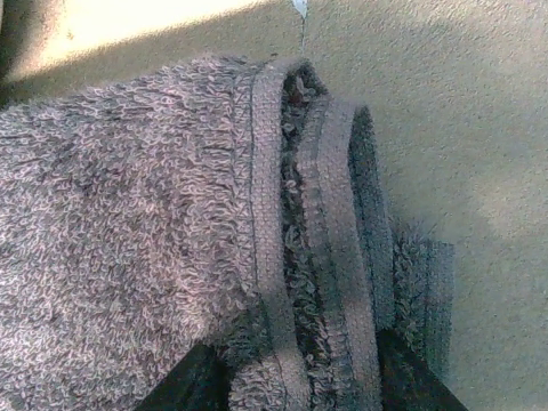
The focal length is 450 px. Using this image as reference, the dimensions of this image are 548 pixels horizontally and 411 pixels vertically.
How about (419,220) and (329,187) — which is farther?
(419,220)

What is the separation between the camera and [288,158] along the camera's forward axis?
73mm

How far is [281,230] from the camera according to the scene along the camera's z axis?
0.072 meters

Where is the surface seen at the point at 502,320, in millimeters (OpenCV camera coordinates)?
(48, 24, 91)

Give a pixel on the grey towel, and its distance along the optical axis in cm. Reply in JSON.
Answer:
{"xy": [75, 254], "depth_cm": 9.9}

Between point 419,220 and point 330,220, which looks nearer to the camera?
point 330,220

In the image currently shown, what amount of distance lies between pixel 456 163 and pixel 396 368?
0.142 feet

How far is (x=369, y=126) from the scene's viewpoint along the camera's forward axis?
0.080m

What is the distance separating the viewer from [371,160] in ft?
0.263

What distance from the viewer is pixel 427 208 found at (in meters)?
0.095

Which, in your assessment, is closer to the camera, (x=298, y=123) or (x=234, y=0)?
(x=298, y=123)

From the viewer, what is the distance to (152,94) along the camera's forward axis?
9.0 cm

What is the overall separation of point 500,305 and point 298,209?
0.169 feet

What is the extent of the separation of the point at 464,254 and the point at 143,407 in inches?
2.68

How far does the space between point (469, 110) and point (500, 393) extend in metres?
0.060

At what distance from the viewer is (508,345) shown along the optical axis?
91 mm

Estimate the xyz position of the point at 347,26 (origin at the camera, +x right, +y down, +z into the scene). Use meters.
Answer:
(0.016, -0.039, 0.097)

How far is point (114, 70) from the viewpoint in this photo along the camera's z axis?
12.5 cm
